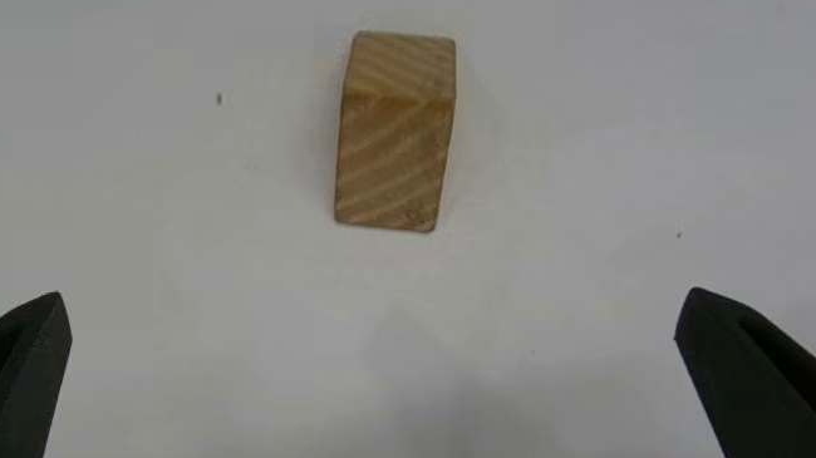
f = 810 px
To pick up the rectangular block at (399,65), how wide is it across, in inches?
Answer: 1.0
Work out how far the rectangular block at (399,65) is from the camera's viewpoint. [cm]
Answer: 18.4
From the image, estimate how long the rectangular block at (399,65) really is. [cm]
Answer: 4.6
